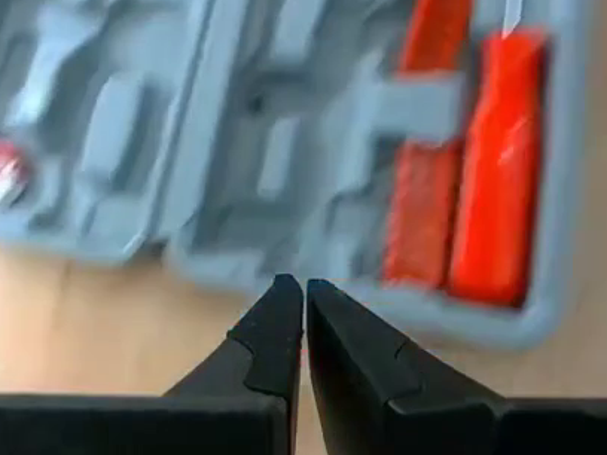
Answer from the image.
the surface at (131, 195) camera range (mm) = 194
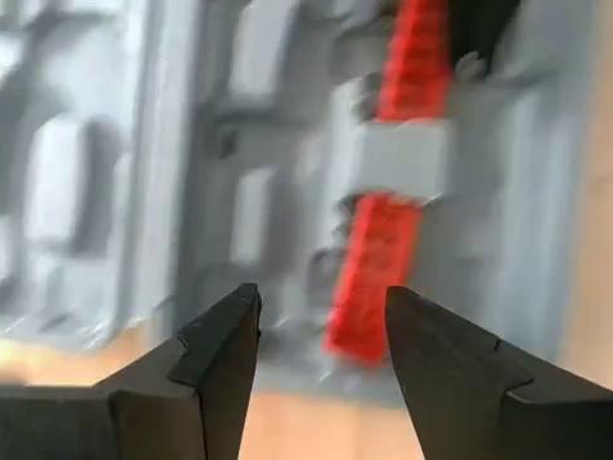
the surface at (193, 243) camera range (mm) = 149
